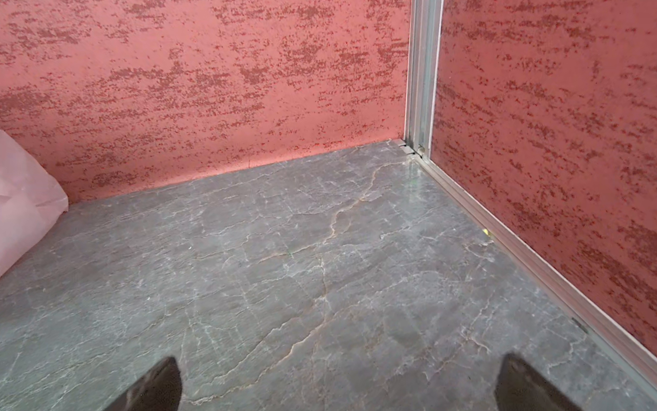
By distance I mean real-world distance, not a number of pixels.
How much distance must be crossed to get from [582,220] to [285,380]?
11.61 inches

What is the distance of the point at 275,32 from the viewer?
1.361 ft

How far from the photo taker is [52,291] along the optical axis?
1.017ft

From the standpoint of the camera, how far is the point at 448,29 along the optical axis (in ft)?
1.39

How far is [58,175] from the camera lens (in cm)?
43.6

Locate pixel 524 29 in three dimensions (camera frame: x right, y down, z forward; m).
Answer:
(0.196, -0.165, 0.314)

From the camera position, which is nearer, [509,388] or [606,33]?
[509,388]

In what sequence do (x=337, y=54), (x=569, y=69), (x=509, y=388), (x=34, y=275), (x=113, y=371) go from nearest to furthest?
(x=509, y=388) < (x=113, y=371) < (x=569, y=69) < (x=34, y=275) < (x=337, y=54)

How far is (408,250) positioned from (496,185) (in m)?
0.18

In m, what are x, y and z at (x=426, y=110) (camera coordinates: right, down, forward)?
(0.155, -0.141, 0.504)

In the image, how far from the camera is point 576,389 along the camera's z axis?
205 mm

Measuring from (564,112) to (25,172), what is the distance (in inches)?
21.42

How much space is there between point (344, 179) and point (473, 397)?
266 mm

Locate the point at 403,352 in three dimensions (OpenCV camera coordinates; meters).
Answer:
(0.054, 0.098, 0.234)

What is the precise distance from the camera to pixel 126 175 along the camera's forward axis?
459 mm

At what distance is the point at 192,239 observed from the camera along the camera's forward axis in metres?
0.35

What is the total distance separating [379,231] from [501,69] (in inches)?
8.63

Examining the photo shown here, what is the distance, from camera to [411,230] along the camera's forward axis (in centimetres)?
33.4

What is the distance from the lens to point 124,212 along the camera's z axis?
1.321 ft

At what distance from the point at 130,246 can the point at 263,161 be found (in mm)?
214

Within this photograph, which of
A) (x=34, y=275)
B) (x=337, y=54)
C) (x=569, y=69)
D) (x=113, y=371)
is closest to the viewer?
(x=113, y=371)

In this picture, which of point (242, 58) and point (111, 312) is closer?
point (111, 312)

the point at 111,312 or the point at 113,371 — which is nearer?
the point at 113,371
